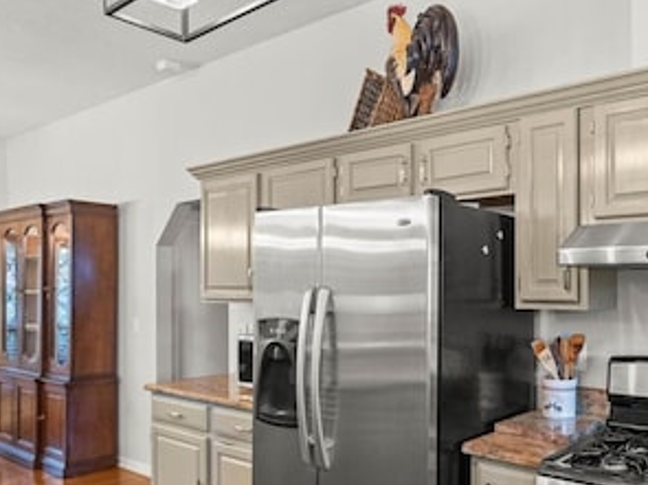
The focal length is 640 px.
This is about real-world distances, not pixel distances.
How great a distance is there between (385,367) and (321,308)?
13.7 inches

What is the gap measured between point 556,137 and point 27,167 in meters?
6.22

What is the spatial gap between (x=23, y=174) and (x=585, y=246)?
660cm

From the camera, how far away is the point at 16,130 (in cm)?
731

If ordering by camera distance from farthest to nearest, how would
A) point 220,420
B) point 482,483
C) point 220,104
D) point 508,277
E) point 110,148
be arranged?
1. point 110,148
2. point 220,104
3. point 220,420
4. point 508,277
5. point 482,483

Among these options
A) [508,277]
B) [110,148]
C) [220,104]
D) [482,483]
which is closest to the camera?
[482,483]

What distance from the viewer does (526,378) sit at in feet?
8.61

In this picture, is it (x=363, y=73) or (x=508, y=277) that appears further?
(x=363, y=73)

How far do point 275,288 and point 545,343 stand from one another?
1.18 meters

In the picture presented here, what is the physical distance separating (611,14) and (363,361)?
1.80 m

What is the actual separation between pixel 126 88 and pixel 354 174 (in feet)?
10.2

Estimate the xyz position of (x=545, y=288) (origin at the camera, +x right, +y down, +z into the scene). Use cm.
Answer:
(87, 18, 238)

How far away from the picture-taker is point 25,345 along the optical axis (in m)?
6.18

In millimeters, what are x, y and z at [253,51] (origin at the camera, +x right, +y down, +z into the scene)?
(-407, -1241, 4569)

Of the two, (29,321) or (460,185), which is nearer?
(460,185)

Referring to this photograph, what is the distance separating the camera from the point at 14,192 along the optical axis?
7.56m

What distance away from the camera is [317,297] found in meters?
2.52

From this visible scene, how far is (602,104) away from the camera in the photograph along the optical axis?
2.25 metres

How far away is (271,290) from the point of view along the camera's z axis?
280cm

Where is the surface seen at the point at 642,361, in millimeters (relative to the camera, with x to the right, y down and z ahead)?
(1229, 454, 2247)

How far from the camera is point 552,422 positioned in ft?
7.82

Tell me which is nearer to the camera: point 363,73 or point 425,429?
point 425,429

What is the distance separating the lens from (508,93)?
3.02m
